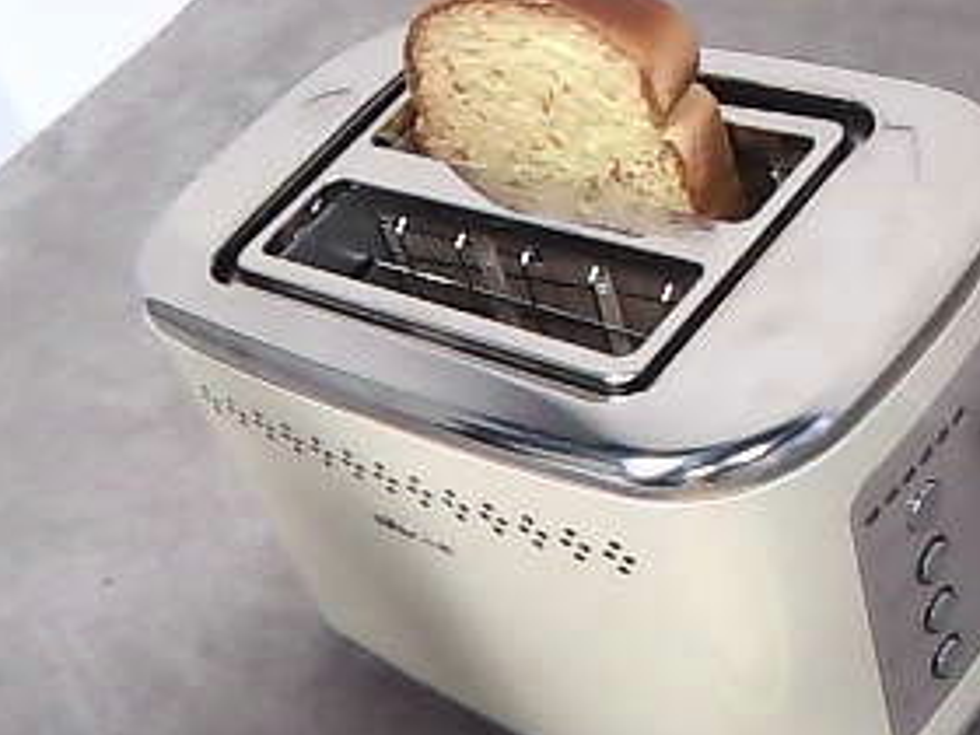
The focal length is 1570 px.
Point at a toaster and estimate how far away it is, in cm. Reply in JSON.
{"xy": [680, 495], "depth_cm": 36.3}
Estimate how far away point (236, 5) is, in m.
0.975
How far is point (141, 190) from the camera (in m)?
0.871
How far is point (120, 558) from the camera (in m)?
0.681
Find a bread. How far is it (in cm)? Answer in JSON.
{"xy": [551, 75], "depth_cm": 43.5}
